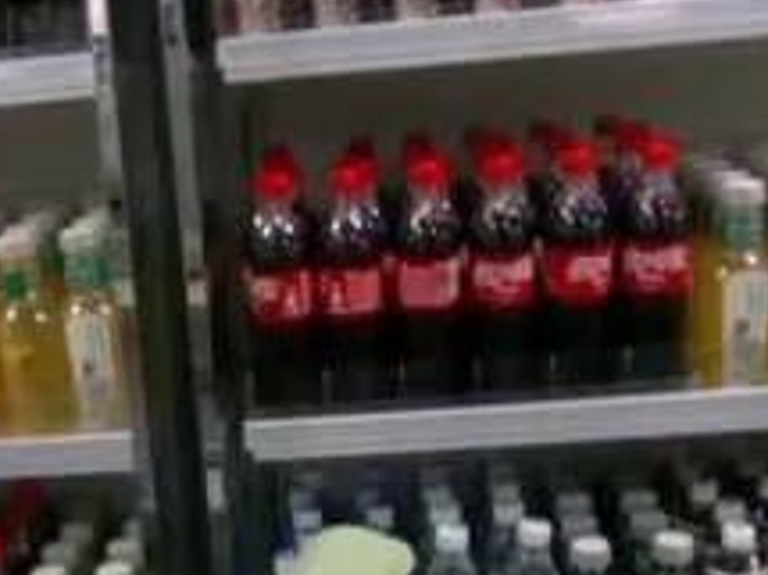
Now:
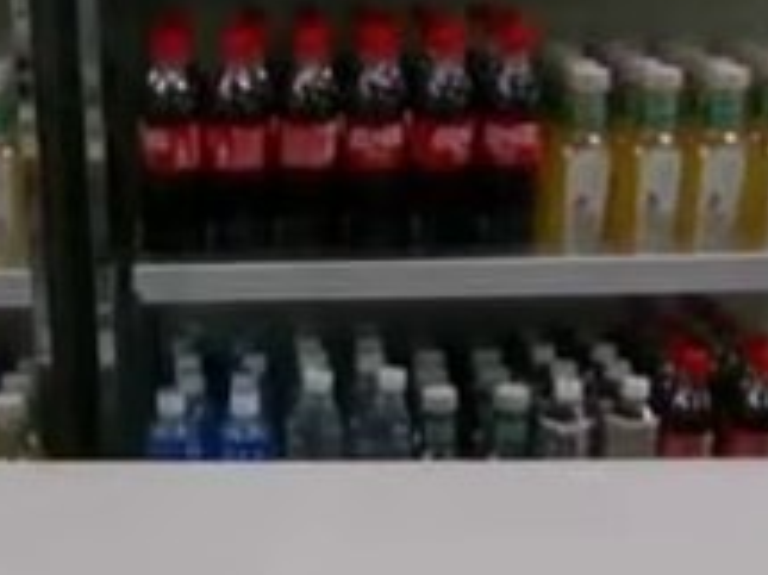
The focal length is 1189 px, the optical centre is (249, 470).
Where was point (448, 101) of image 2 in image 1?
[582, 226]
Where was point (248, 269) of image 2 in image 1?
[369, 421]
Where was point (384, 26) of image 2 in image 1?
[506, 151]
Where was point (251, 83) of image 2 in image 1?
[364, 221]
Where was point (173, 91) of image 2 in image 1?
[280, 234]
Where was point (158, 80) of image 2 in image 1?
[264, 224]
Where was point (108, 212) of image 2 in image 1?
[214, 366]
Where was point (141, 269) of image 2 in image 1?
[251, 425]
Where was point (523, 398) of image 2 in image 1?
[686, 548]
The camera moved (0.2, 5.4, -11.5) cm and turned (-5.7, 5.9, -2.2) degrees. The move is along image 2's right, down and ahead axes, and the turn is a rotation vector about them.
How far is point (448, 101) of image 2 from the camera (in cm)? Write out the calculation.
Match in image 1: (582, 226)
Lens distortion: small
With the camera's turn undone = (582, 226) rotated by (5.7, -5.9, 2.2) degrees = (471, 118)
Shift in x = 471 - 448 = 23 px
Pixels from centre = 471 - 249 = 222 px
Depth = (focal length * move right - pixels from centre * move ahead) / shift = (1189 * 0.2 - 222 * (-11.5)) / 23 = (237.8 - (-2553)) / 23 = 2790.8 / 23 = 121.3 cm
